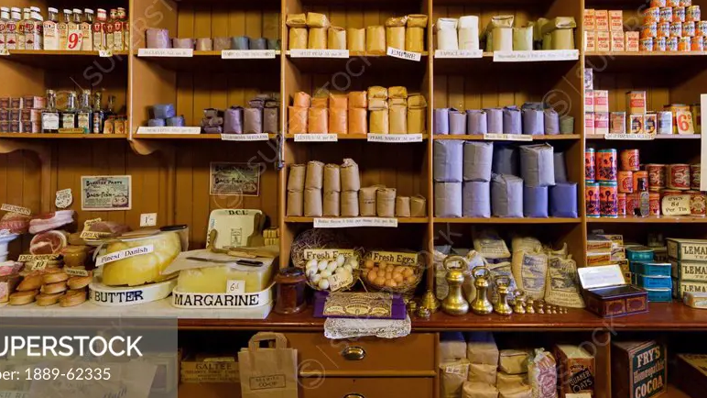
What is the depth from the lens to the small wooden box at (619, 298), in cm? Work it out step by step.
Opposite edges: (584, 304), (647, 296)
Real size parallel to the image plane ≈ 27.3 cm
Size in the image = sqrt((647 - 584)^2 + (304 - 296)^2) = 64 px
Focal length ≈ 380 px
Distance = focal length * real size / size in the image = 380 * 27.3 / 64 = 162.1 cm
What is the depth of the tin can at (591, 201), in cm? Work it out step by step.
Opposite edges: (592, 181), (592, 217)
Real size parallel to the image plane ≈ 17.3 cm
Size in the image = 217 - 181 = 36 px
Distance = focal length * real size / size in the image = 380 * 17.3 / 36 = 182.6 cm
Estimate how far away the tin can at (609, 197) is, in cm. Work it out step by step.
Opposite edges: (608, 181), (608, 217)
Real size parallel to the image plane ≈ 17.1 cm
Size in the image = 217 - 181 = 36 px
Distance = focal length * real size / size in the image = 380 * 17.1 / 36 = 180.5 cm
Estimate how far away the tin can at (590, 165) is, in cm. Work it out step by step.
Opposite edges: (590, 147), (590, 182)
Real size parallel to the image plane ≈ 17.0 cm
Size in the image = 182 - 147 = 35 px
Distance = focal length * real size / size in the image = 380 * 17.0 / 35 = 184.6 cm
